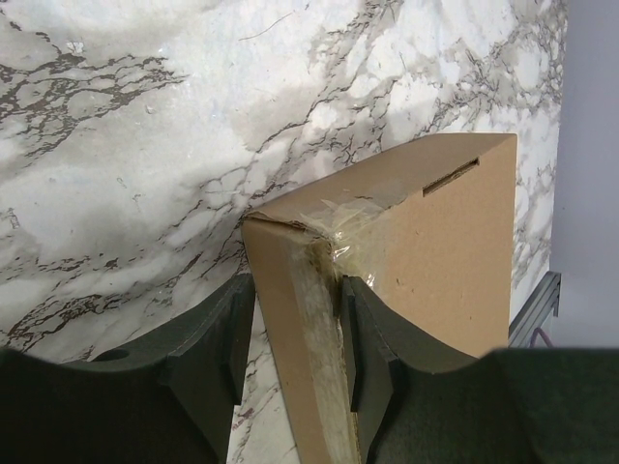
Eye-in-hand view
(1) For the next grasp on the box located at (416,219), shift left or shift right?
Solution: right
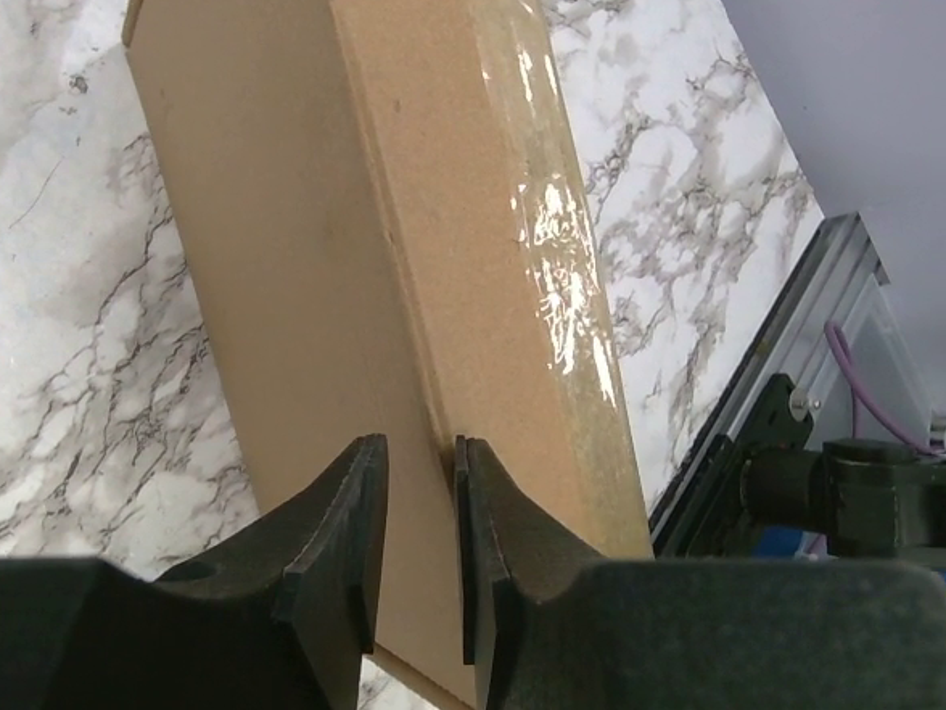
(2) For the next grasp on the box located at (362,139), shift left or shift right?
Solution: left
